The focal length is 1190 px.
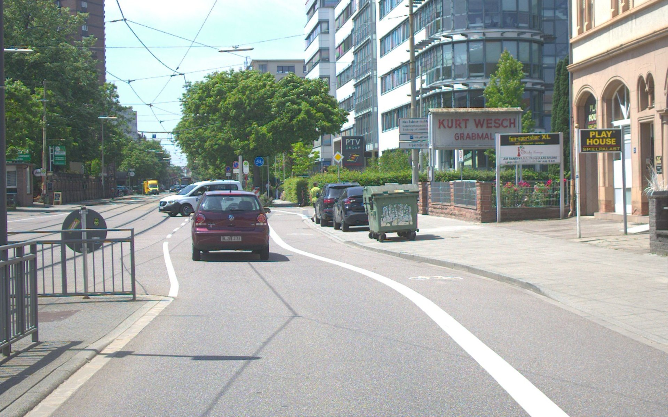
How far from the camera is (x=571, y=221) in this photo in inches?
1350

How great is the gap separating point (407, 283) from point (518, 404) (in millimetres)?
9885

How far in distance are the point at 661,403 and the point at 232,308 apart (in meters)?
7.06

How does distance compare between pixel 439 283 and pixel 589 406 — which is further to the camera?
pixel 439 283

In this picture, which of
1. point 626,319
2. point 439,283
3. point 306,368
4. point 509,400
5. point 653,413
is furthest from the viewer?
point 439,283

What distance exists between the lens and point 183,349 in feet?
35.6

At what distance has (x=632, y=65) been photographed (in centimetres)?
3355

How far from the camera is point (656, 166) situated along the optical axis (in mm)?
32012

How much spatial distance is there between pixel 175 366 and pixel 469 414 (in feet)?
9.68

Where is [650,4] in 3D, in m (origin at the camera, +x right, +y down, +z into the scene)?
(8.45, -5.26, 31.60)

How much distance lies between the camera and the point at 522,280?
18.4 meters

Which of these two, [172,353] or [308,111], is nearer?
[172,353]

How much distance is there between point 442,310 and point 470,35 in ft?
203

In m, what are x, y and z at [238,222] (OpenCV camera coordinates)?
(-1.88, 0.38, 24.06)

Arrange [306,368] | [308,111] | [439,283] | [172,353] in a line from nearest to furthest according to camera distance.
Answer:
[306,368], [172,353], [439,283], [308,111]

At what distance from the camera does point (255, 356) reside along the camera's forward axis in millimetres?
10321

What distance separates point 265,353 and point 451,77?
66853 millimetres

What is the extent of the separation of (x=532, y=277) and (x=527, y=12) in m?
58.0

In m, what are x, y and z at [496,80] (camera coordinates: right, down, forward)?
(10.26, -7.67, 74.15)

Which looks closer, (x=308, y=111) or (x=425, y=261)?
(x=425, y=261)

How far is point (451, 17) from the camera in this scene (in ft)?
249

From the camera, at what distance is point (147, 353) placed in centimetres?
1048

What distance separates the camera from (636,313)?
13.8m
